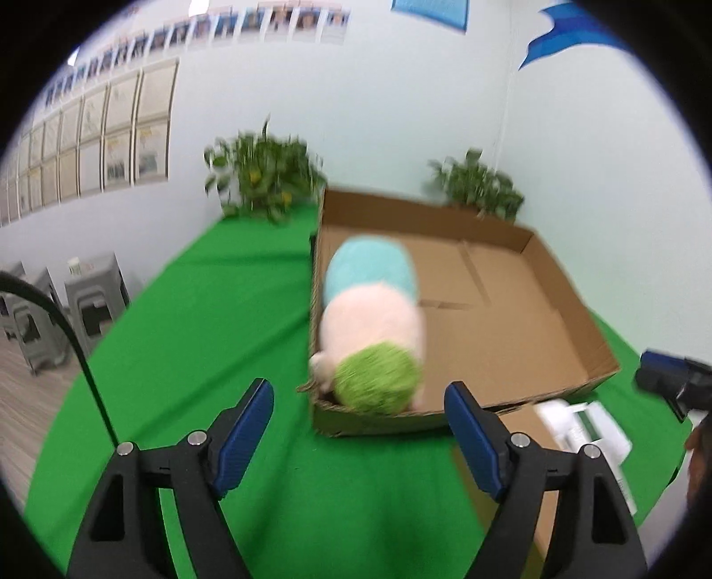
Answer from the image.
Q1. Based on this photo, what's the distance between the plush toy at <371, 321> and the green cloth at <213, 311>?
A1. approx. 278 millimeters

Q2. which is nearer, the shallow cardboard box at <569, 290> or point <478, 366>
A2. point <478, 366>

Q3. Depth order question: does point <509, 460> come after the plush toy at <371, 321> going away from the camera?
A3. no

